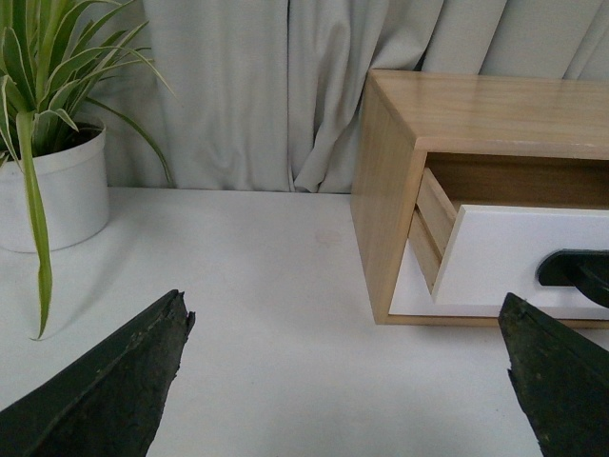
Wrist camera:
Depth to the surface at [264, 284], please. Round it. 46 cm
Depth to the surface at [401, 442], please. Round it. 31 cm
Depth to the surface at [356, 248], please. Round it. 52 cm
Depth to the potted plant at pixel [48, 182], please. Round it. 43 cm
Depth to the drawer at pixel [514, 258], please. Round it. 24 cm
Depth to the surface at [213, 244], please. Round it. 52 cm
